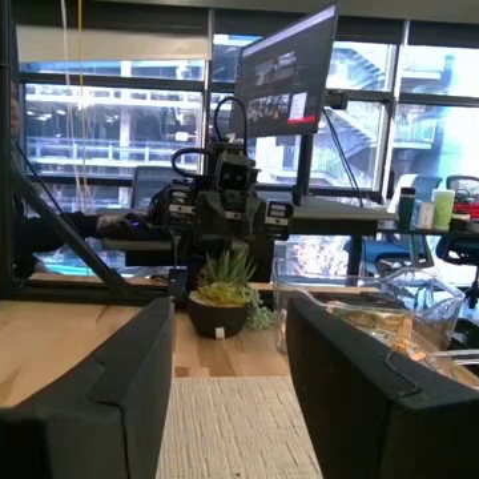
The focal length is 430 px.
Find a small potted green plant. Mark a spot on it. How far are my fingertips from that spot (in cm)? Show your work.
Where the fingertips would meet: at (228, 315), depth: about 10.9 cm
Small potted green plant: at (226, 308), depth: about 63.3 cm
Ahead = object depth - fingertip depth = 63.3 - 10.9 = 52.4 cm
Right of the fingertips: about 4.9 cm
Down from the fingertips: about 7.9 cm
Straight-line distance = sqrt(ahead^2 + right^2 + down^2) = sqrt(52.4^2 + 4.9^2 + 7.9^2) = 53.2 cm
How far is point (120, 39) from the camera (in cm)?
306.5
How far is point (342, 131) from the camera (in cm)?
330.8
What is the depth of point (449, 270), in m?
3.19
